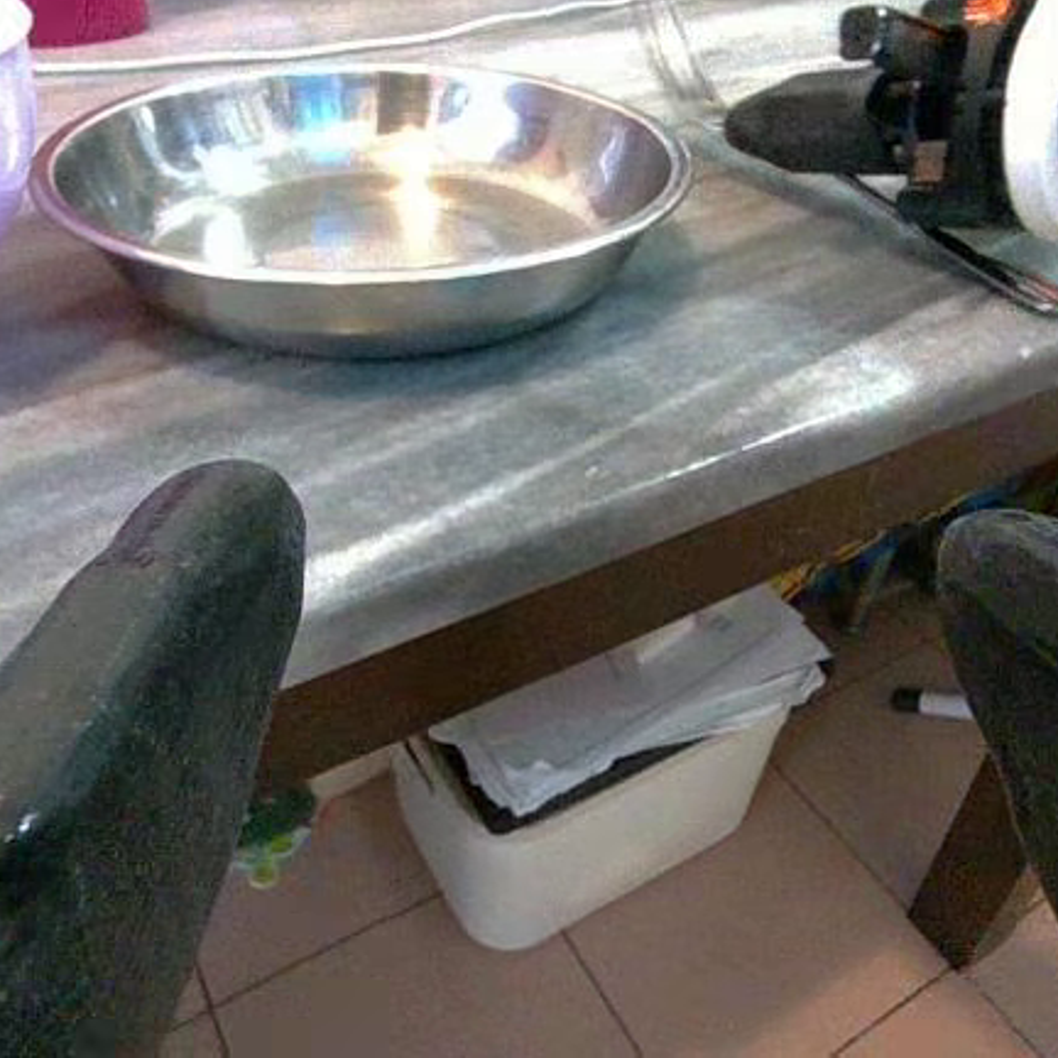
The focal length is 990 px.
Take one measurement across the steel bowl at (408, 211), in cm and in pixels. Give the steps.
Actual size ≈ 13.4 cm
Edges: (45, 211), (669, 211)
Size in the image = 669 - 45 = 624 px
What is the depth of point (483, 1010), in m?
0.794
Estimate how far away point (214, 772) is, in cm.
7.7
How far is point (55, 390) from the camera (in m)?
0.205
